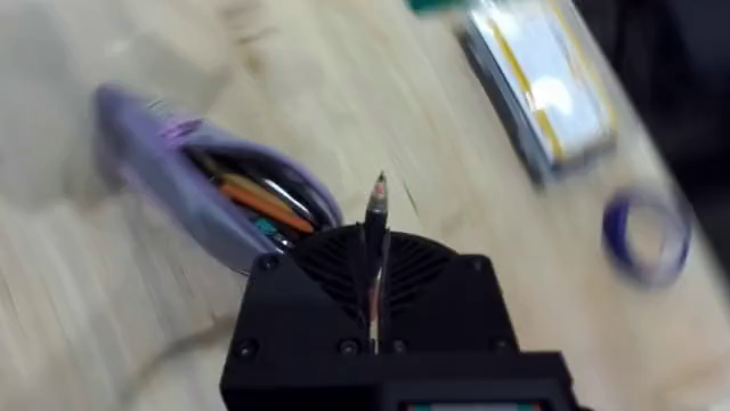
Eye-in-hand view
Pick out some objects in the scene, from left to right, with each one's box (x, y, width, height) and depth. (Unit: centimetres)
1. purple pencil case: [96, 84, 246, 190], 29.1 cm
2. orange pencil: [219, 180, 95, 54], 34.7 cm
3. green object: [254, 218, 24, 17], 36.1 cm
4. blue tape roll: [603, 190, 88, 97], 48.3 cm

